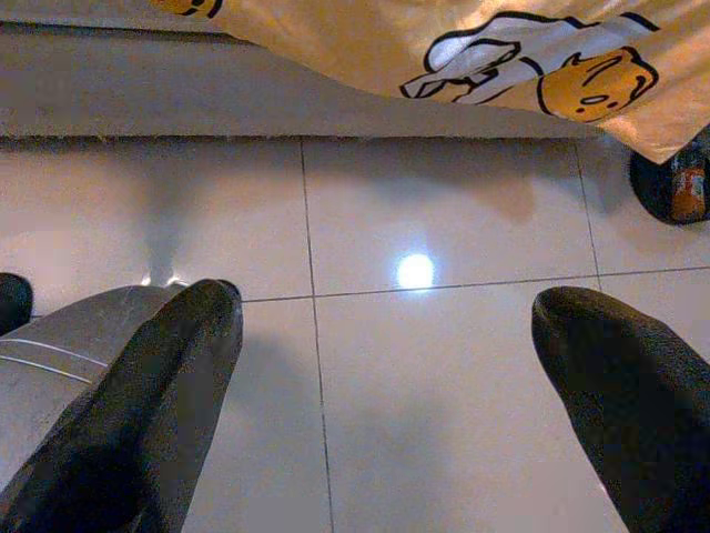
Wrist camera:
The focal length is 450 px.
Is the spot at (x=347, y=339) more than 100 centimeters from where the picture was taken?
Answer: no
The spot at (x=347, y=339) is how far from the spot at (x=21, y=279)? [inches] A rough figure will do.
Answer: around 18 inches
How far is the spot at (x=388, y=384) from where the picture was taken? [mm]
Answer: around 678 millimeters
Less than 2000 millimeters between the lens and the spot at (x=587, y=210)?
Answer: yes
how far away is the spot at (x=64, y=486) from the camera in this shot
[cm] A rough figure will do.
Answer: around 5 centimeters
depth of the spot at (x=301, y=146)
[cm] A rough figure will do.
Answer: around 70 centimeters
